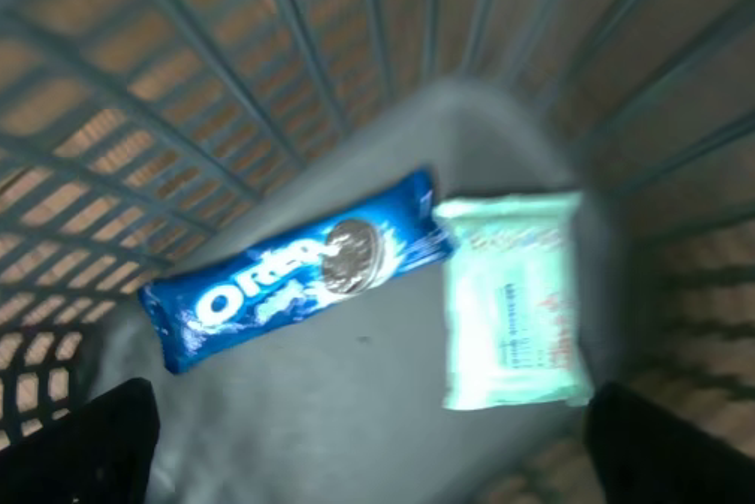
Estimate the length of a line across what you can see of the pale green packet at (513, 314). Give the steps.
True size ~ 12.9 cm
Edge pixels: (507, 196), (518, 402)
Size in the image = sqrt((518 - 507)**2 + (402 - 196)**2) = 206 px
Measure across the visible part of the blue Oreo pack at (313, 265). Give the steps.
True size ~ 19.0 cm
Edge pixels: (157, 330), (431, 217)
Size in the image = sqrt((431 - 157)**2 + (330 - 217)**2) = 296 px
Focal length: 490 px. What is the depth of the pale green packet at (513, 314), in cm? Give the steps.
Distance = focal length * true size / size in the image = 490 * 12.9 / 206 = 30.7 cm
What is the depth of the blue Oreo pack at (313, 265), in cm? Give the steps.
Distance = focal length * true size / size in the image = 490 * 19.0 / 296 = 31.5 cm
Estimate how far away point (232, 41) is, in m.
0.182
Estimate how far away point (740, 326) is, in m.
0.241
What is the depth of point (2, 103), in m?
0.143
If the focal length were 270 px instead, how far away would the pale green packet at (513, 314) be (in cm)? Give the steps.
Distance = focal length * true size / size in the image = 270 * 12.9 / 206 = 16.9 cm
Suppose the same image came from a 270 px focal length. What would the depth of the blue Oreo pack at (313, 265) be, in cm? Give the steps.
Distance = focal length * true size / size in the image = 270 * 19.0 / 296 = 17.3 cm
